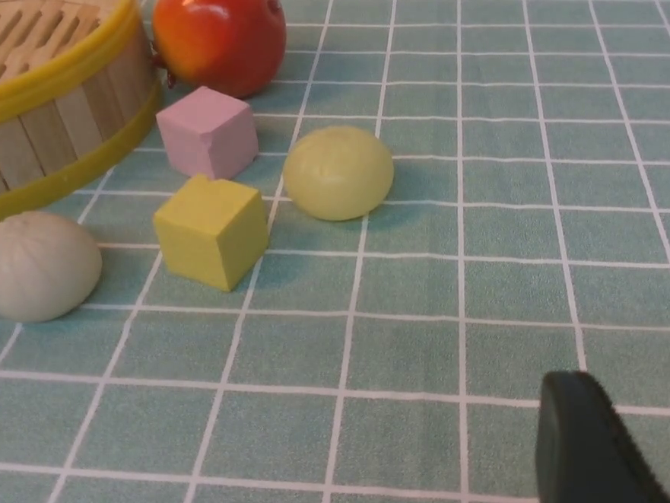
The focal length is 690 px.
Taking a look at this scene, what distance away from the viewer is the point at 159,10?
0.399 meters

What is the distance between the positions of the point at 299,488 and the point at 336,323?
7.7 cm

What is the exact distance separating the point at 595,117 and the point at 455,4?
0.166 meters

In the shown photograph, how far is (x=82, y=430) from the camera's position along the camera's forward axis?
0.887 ft

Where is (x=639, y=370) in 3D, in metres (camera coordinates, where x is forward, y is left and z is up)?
(0.270, -0.121, -0.047)

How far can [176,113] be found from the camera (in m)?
0.363

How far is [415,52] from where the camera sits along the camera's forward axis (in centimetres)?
46.4

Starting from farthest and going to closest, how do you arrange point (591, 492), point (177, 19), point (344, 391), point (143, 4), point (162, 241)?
point (143, 4) → point (177, 19) → point (162, 241) → point (344, 391) → point (591, 492)

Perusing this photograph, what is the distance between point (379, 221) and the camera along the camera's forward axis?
13.57 inches

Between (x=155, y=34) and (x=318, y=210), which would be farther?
(x=155, y=34)

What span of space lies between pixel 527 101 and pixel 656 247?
13.5 centimetres

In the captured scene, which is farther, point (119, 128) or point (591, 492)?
point (119, 128)

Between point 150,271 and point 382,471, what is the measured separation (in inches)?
5.90

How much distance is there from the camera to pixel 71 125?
0.363 metres

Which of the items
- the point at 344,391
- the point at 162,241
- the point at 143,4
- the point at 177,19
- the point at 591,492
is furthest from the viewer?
the point at 143,4

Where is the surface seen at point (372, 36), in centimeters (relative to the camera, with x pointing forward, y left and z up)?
(48.4, -2.6, 15.1)

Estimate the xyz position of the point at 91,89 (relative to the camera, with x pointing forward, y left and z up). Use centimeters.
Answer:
(36.4, 12.5, 8.3)

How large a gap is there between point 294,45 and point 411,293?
242mm

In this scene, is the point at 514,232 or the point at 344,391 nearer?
the point at 344,391

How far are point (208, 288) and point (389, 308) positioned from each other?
0.084m

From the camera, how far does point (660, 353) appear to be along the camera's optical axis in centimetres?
27.5

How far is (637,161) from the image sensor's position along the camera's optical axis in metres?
0.364

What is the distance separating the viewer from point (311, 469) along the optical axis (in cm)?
25.0
